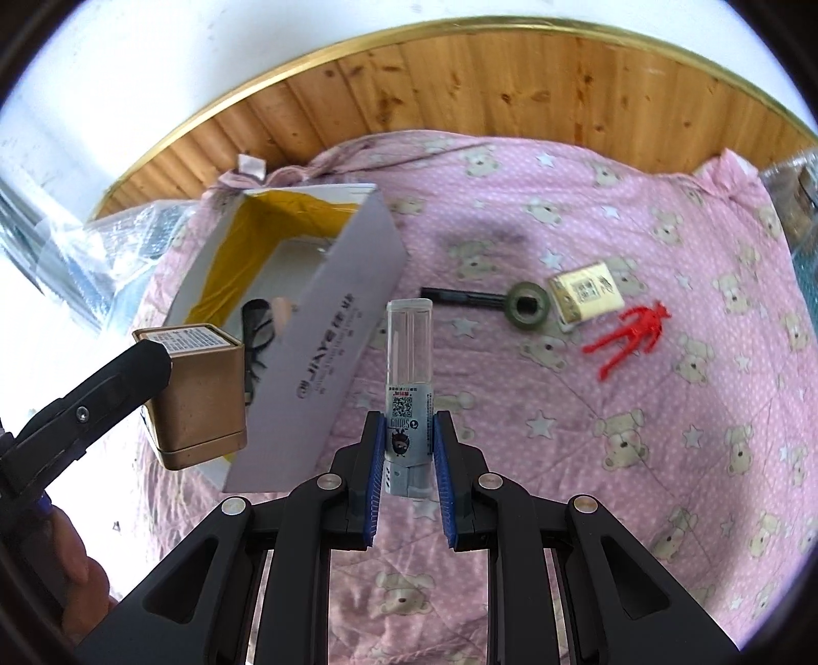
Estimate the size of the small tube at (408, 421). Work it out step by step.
True span ≈ 8.1 cm
Edge pixels: (407, 496), (410, 299)
Span in the image = √((410 − 407)² + (496 − 299)²) = 197 px
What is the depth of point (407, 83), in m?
0.327
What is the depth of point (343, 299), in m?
0.284
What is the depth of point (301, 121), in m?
0.409
